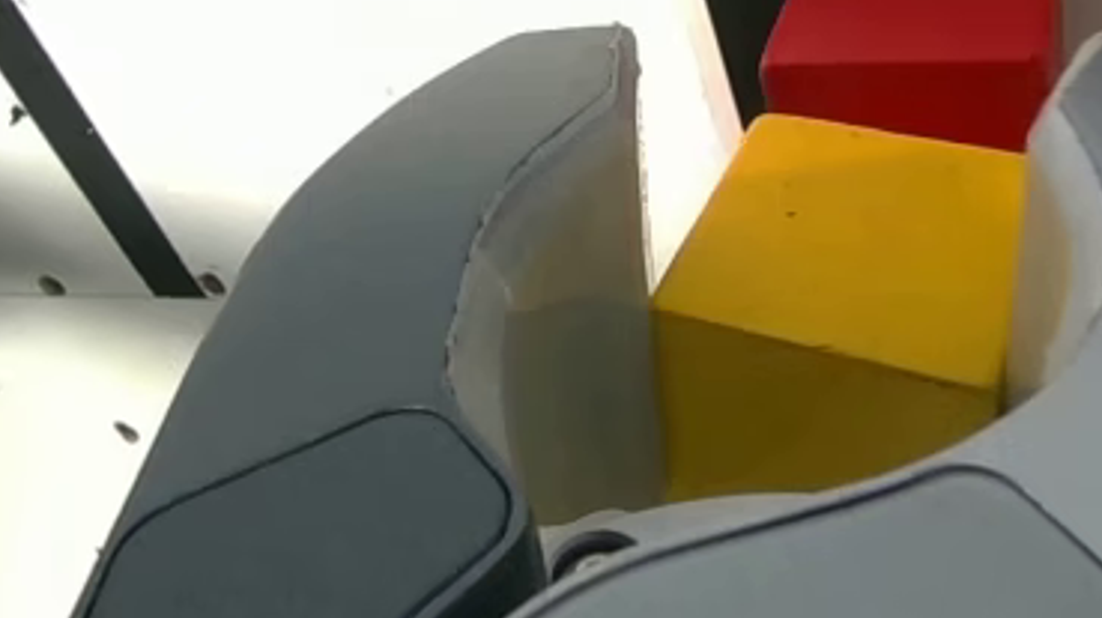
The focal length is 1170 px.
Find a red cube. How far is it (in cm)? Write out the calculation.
Pixel: (918, 31)
Edges: (771, 38), (1061, 38)
Size in the image = 1061 - 771 = 290 px
Real size: about 4.1 cm
Distance from the camera = focal length * real size / size in the image = 1170 * 4.1 / 290 = 16.5 cm
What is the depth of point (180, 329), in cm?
33.7
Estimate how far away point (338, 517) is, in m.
0.07
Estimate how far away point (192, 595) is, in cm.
6.6
